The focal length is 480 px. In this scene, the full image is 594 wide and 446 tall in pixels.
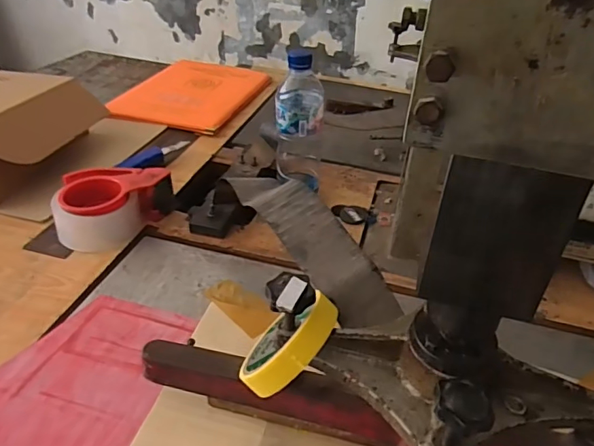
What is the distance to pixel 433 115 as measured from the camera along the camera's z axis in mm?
218

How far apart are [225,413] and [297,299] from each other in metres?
0.183

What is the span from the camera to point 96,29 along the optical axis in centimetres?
194.4

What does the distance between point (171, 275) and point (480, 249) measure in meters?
0.427

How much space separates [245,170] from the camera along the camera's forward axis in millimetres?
786

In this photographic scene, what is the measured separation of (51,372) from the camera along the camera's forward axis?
1.610 feet

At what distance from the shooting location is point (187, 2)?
1.763m

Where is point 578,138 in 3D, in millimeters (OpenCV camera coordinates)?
(128, -38, 209)

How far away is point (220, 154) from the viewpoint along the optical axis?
2.867ft

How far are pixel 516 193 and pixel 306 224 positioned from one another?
257 millimetres

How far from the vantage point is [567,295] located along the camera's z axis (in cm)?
61.1

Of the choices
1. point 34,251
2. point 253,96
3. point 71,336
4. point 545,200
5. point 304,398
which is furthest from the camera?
point 253,96

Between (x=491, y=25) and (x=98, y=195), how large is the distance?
0.567 metres

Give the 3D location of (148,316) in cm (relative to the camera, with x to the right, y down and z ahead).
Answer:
(-16.3, 10.2, 55.0)

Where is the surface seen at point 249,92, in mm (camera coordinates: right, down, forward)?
(-104, -287, 1055)

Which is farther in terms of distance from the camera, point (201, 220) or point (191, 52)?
point (191, 52)

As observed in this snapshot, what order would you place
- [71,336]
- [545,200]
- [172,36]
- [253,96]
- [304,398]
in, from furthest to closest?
[172,36], [253,96], [71,336], [304,398], [545,200]

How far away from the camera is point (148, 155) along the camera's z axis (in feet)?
2.642

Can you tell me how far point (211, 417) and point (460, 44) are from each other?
386mm

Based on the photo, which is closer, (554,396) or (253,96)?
(554,396)

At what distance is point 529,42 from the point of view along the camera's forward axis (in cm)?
19.3

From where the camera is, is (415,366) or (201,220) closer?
(415,366)

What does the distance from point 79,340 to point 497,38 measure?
1.612 feet
